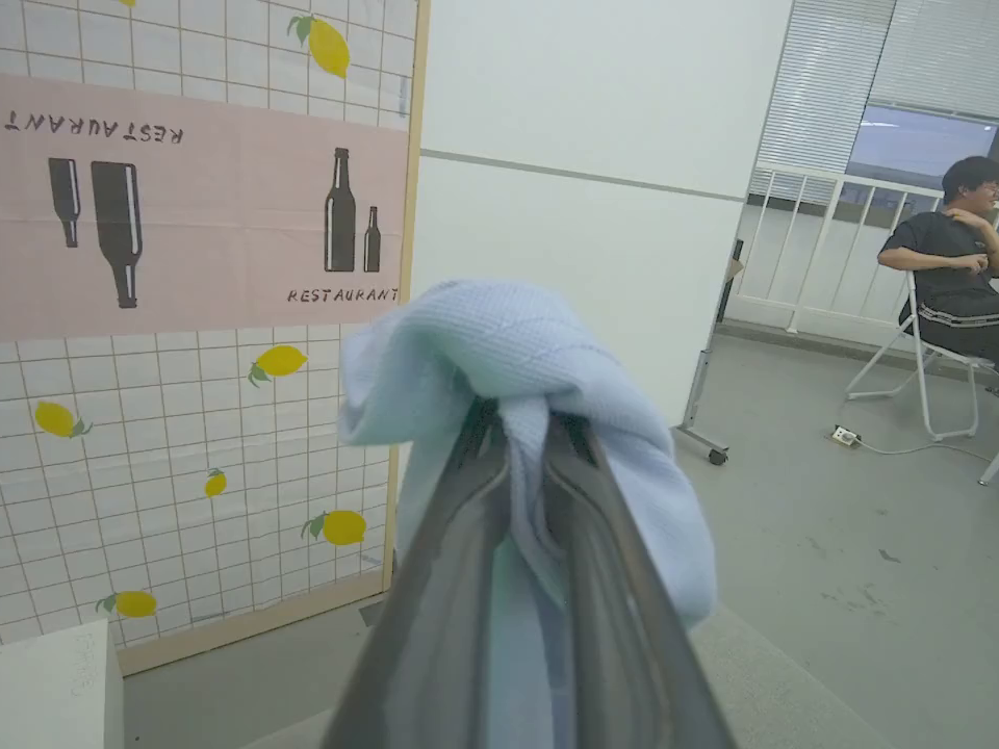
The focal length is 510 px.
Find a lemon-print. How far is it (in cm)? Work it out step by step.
Position in the image: (281, 360)
Edge pixels: (249, 373), (301, 352)
Span in pixels = sqrt((301 - 249)^2 + (373 - 352)^2) = 56 px
Real span: about 8.2 cm
Distance = focal length * real span / span in pixels = 510 * 8.2 / 56 = 74.7 cm
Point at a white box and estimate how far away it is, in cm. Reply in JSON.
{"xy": [17, 695], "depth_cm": 64.8}
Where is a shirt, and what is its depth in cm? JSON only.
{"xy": [932, 235], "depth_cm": 241.1}
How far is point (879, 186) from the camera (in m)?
3.327
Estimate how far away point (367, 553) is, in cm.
103.1
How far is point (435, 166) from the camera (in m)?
1.007
